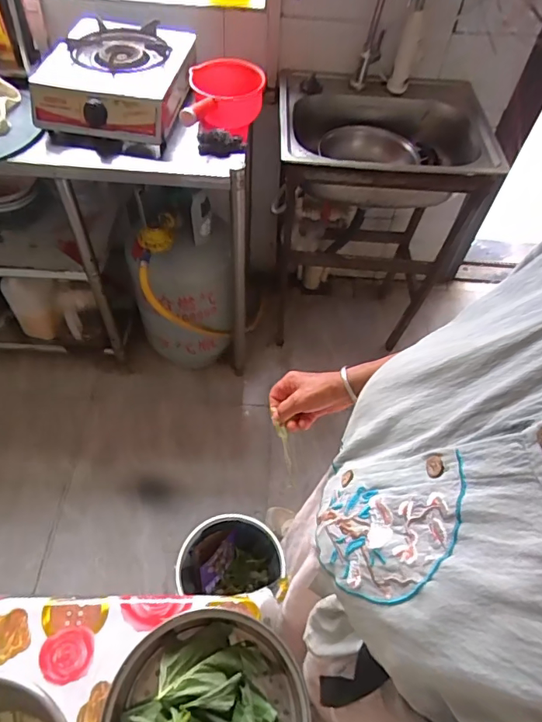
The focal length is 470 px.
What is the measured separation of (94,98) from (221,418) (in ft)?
3.21

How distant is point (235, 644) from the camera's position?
744 mm

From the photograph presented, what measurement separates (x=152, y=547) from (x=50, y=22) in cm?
146.0

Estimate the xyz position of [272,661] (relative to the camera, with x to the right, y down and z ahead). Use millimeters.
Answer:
(3, 468, 740)

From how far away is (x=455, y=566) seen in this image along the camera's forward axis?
0.26 metres

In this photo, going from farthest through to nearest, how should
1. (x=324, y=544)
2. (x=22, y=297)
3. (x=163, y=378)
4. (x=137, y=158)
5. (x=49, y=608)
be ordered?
(x=163, y=378)
(x=22, y=297)
(x=137, y=158)
(x=49, y=608)
(x=324, y=544)

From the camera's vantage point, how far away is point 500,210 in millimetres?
2109

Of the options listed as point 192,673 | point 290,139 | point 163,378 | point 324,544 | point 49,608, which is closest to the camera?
point 324,544

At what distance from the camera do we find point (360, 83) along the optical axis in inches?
53.30

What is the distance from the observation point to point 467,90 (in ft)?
4.40

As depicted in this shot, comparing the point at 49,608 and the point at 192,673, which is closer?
the point at 192,673

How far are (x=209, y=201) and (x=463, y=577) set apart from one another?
1.15 m

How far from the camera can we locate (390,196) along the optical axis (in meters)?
1.23

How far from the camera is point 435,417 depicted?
1.084ft

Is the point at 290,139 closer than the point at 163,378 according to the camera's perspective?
Yes

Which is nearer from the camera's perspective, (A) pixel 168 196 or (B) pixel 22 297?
(A) pixel 168 196

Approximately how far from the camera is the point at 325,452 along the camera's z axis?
5.014 ft

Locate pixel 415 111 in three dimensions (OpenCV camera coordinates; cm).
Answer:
(42.1, -72.6, 138.0)

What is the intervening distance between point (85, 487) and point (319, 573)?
1112mm

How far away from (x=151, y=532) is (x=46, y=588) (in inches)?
11.94

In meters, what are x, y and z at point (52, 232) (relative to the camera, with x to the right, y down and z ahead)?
(-0.628, -0.369, 1.363)

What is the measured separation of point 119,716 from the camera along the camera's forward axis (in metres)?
0.67

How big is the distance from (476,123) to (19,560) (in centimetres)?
176.7
